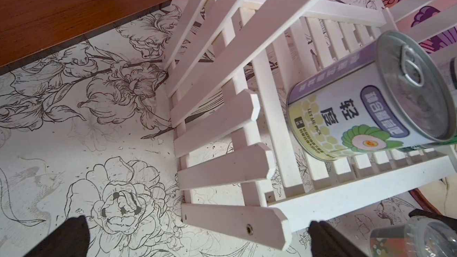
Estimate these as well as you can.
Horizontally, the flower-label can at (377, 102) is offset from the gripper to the right.
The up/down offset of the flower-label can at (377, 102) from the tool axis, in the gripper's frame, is 21 mm up.
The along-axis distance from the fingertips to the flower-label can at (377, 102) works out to 67 mm.
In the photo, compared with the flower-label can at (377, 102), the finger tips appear lower.
